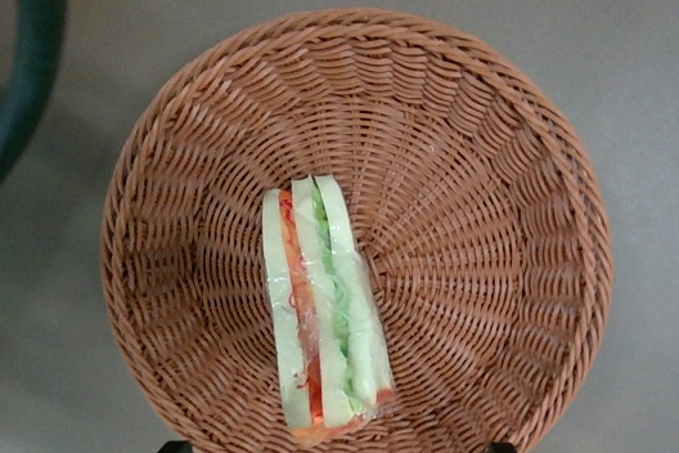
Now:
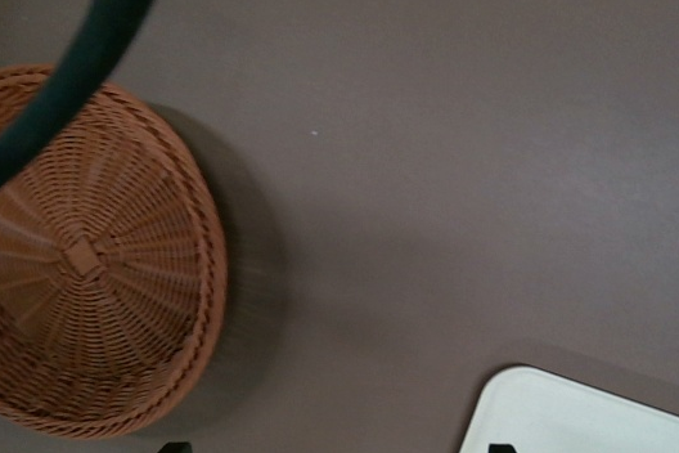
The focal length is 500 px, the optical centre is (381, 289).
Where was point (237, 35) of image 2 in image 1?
[630, 17]
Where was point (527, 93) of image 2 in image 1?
out of view
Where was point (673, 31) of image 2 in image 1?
out of view
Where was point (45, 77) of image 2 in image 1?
[406, 34]
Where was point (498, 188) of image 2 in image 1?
out of view
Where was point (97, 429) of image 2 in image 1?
out of view
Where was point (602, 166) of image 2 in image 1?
out of view
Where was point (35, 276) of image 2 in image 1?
hidden
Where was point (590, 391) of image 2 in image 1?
out of view
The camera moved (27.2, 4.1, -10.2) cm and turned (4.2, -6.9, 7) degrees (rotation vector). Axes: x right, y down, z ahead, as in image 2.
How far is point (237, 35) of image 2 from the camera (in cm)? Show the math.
Same point in image 1: (630, 17)
Lens distortion: small
Without the rotation = (630, 17) rotated by (-4.2, 6.9, -7) degrees = (663, 15)
Shift in x = 663 - 237 = 426 px
Pixels from centre = 663 - 381 = 282 px
Depth = (focal length * move right - pixels from centre * move ahead) / shift = (500 * 27.2 - 282 * (-10.2)) / 426 = (13600 - (-2876.4)) / 426 = 16476.4 / 426 = 38.7 cm
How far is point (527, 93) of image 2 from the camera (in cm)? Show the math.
Same point in image 1: out of view, so can't triangulate
Depth ≈ 35.9 cm
